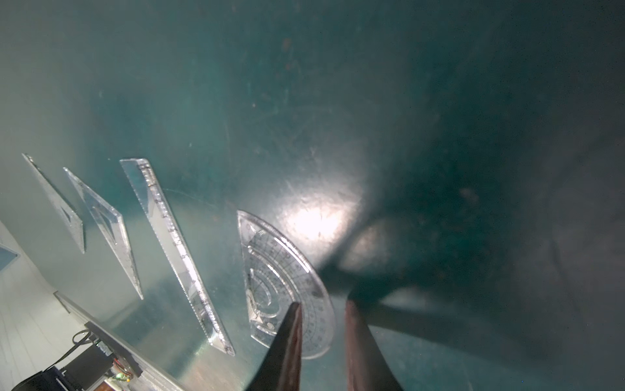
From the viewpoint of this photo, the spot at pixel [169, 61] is 0.087 metres away.
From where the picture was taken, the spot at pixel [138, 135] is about 0.118 metres away.
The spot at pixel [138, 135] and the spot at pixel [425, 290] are 0.153 metres apart.
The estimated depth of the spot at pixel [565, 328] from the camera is 0.060 metres.
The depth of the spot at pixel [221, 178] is 0.101 metres.
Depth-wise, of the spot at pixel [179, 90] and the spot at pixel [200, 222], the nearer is the spot at pixel [179, 90].
